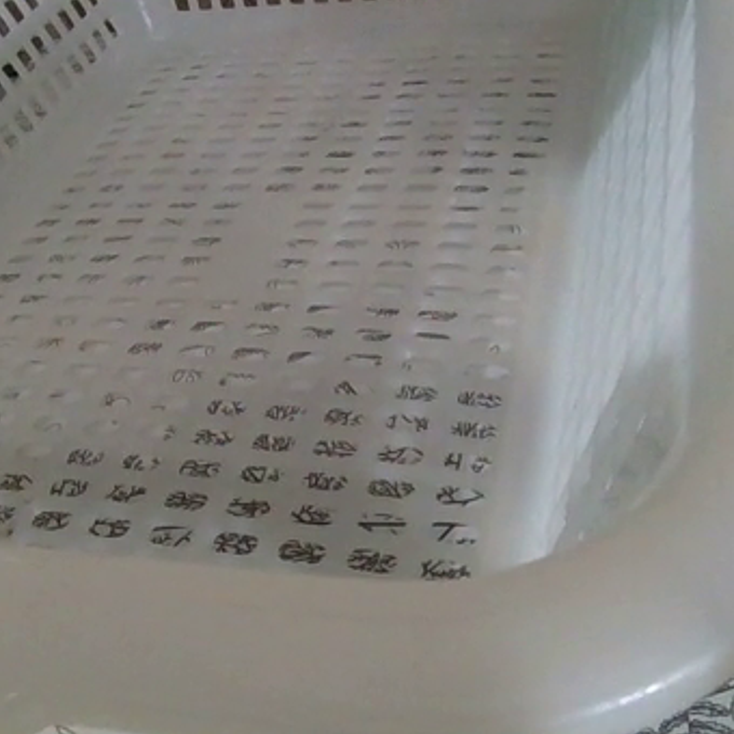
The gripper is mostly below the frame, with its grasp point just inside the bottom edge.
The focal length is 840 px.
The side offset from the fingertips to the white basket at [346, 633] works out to 5 mm to the left.
